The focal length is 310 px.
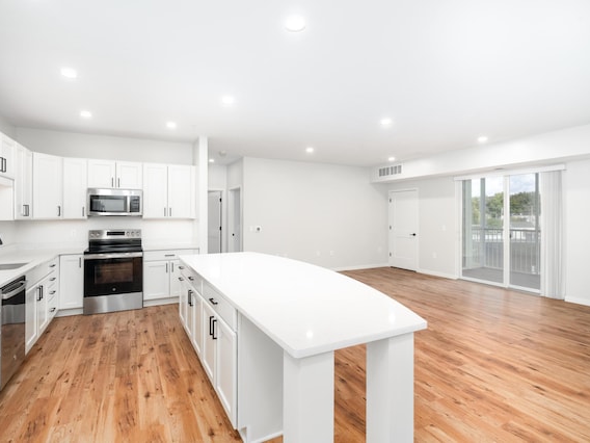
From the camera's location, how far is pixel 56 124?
4.13 m

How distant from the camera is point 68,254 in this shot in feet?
13.1

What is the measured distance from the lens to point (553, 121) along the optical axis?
430 centimetres

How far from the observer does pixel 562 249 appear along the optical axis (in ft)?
17.1

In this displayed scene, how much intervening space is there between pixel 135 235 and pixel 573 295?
6934 millimetres

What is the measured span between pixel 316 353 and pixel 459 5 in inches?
85.4

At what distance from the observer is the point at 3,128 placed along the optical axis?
152 inches

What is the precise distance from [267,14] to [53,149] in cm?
425

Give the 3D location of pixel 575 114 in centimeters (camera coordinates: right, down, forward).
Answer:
(349, -133, 405)

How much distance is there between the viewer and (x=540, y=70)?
9.28ft

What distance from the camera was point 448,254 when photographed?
6.89 m

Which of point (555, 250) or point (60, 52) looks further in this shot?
point (555, 250)

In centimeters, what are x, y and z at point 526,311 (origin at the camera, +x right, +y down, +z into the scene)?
(324, 126, 454)

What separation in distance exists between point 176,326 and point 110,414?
173 cm

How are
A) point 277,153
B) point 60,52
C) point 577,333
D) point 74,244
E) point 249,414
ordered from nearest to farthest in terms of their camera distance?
1. point 249,414
2. point 60,52
3. point 577,333
4. point 74,244
5. point 277,153

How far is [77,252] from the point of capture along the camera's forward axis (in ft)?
13.4

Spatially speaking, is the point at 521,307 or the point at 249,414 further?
the point at 521,307

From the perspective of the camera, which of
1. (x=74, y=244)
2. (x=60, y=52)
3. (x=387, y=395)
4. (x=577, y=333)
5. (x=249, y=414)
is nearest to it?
(x=387, y=395)

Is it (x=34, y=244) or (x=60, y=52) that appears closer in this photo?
(x=60, y=52)

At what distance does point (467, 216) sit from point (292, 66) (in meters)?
5.54

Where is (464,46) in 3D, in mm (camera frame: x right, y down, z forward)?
(1277, -1323, 2412)

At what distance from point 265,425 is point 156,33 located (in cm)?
268

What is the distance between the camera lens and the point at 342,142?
5.48m
